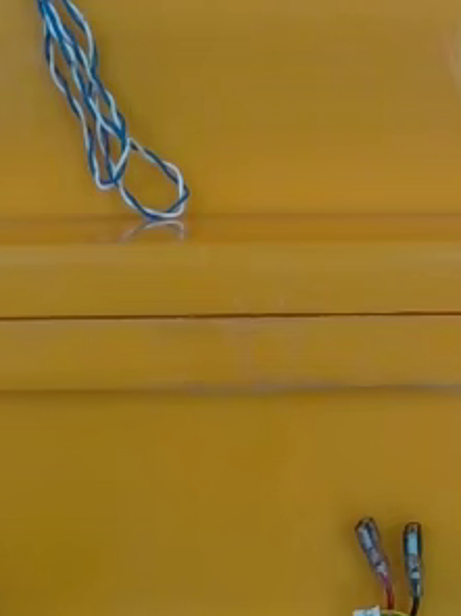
what is distance between the point at <63, 452> and the point at <217, 49>
In cm, please.
12.1 centimeters
closer to camera: the point at <411, 337> or the point at <63, 452>?
The point at <411, 337>
Could you figure out which of the point at <211, 550> and the point at <124, 268> is farther away?
The point at <211, 550>
